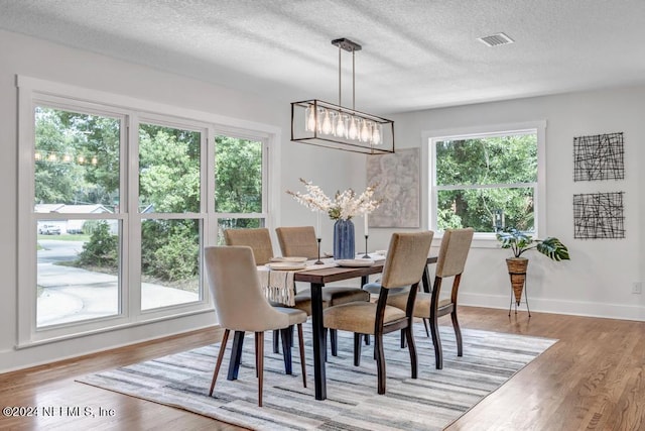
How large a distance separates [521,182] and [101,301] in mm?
4638

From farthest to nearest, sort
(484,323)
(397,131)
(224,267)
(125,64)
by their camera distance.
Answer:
1. (397,131)
2. (484,323)
3. (125,64)
4. (224,267)

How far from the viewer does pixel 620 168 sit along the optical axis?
5.57 metres

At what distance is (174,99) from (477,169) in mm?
3642

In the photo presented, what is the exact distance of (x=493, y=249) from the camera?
20.6 feet

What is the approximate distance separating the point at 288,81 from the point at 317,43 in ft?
3.97

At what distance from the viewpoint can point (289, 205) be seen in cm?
627

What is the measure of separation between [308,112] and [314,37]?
0.66m

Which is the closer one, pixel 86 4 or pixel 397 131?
pixel 86 4

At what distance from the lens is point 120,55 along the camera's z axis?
4309 millimetres

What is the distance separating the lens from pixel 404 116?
6.95 m

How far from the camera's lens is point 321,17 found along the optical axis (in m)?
3.49

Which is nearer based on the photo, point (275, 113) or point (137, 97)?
point (137, 97)

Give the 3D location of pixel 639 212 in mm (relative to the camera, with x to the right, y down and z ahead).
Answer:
(3264, -31, 5488)

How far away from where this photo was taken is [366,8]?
335 cm

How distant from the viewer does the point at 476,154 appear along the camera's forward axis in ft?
21.3

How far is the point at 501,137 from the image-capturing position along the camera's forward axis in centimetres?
634

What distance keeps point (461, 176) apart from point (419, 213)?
0.69 m

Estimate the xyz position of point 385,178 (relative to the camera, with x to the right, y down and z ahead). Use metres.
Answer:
(0.84, -0.50, 7.10)

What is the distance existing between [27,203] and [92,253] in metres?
0.67

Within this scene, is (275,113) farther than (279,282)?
Yes

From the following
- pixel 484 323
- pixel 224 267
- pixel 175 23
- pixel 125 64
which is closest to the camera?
pixel 224 267

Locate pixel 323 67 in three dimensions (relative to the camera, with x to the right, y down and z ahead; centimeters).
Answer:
(0, -130, 468)
